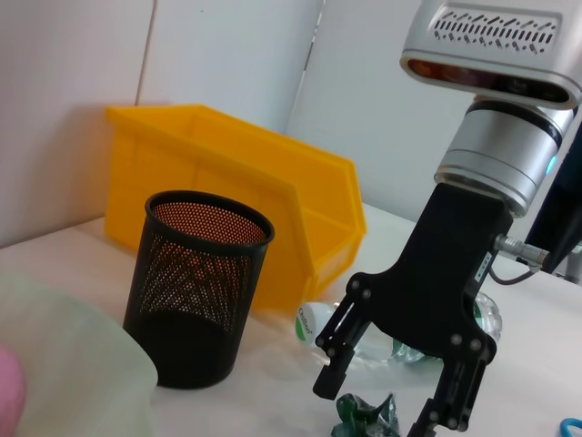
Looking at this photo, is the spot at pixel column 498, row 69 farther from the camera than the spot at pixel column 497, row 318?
no
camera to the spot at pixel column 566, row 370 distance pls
50.9 centimeters
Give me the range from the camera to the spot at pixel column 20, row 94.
41.2 centimeters
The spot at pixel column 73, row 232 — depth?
50.0 centimeters
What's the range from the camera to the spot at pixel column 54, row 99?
44.2 centimeters
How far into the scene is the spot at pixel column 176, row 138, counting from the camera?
43.8 centimeters
